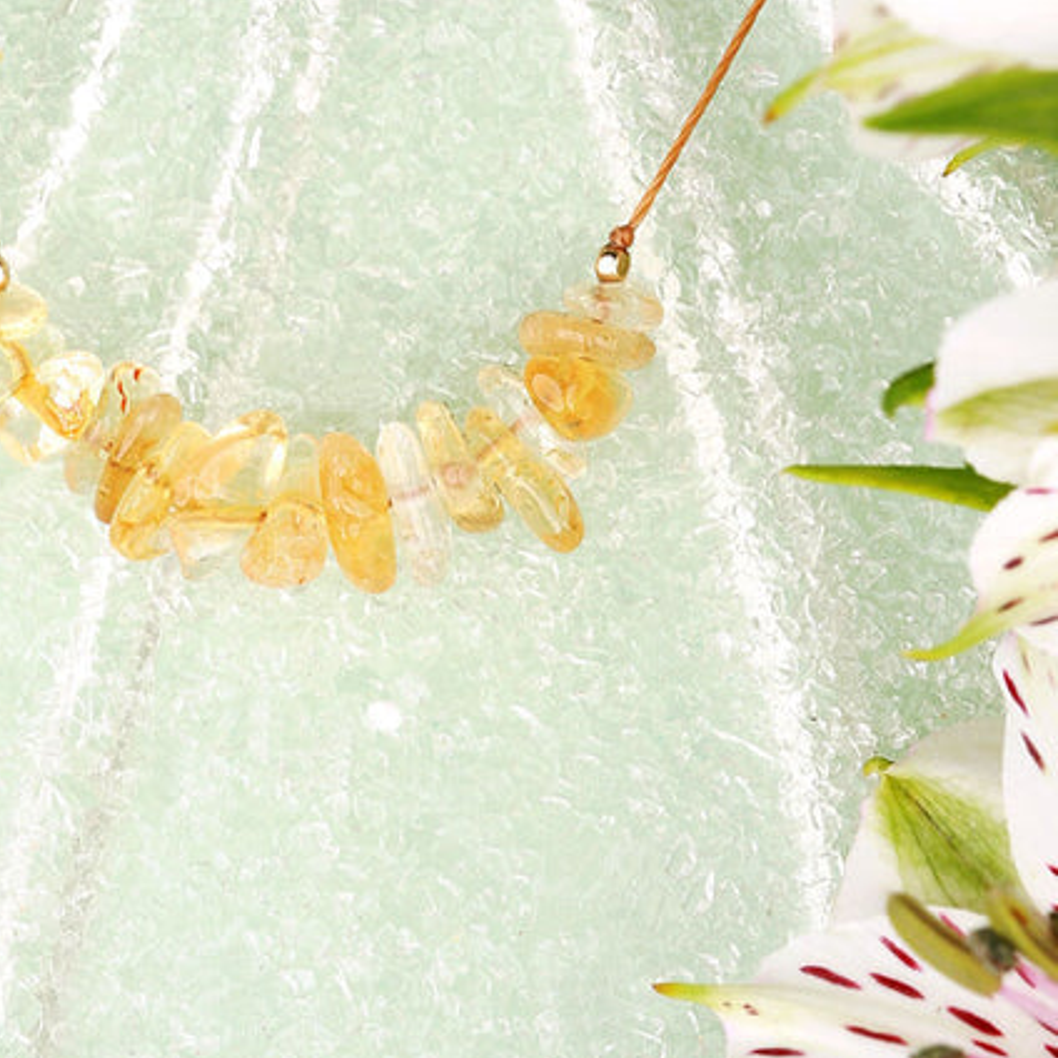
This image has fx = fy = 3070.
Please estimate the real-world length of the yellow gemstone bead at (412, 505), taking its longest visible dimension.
16 millimetres

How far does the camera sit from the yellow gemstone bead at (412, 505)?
298 millimetres

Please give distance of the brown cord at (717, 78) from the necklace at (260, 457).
57 millimetres

